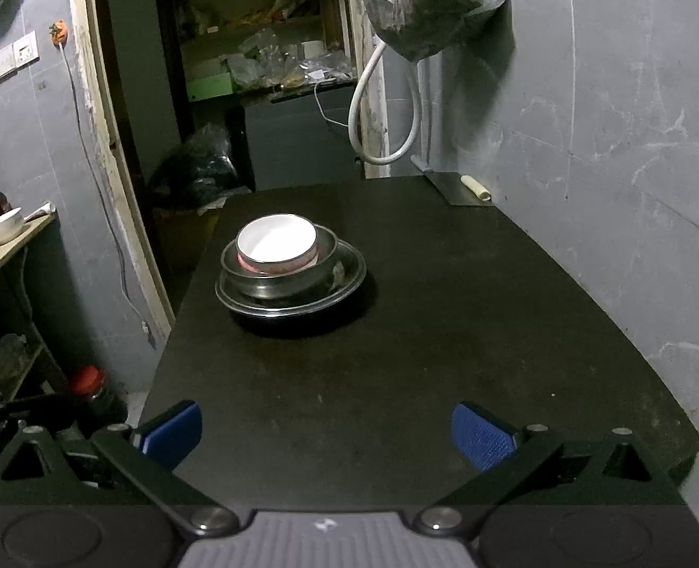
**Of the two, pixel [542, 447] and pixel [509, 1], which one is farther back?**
Pixel [509, 1]

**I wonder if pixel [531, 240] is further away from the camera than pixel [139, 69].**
No

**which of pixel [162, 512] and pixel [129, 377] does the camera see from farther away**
Pixel [129, 377]

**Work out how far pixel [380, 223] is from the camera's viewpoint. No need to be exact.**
Approx. 23 inches

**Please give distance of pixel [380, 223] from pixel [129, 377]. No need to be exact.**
Approx. 47 inches

